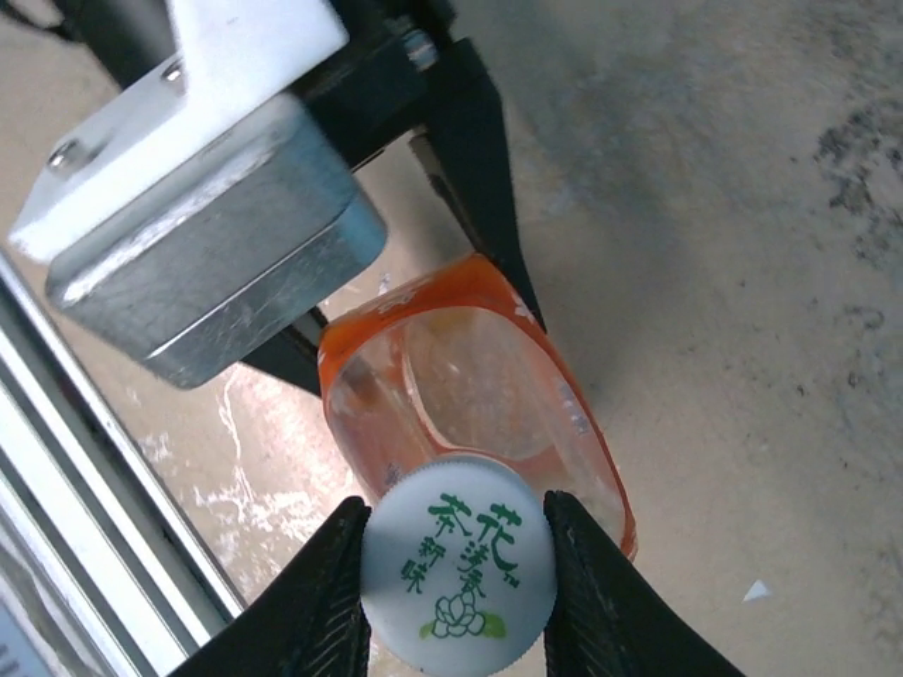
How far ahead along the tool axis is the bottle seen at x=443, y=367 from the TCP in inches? ~2.2 in
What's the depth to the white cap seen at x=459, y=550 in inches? ~3.3 in
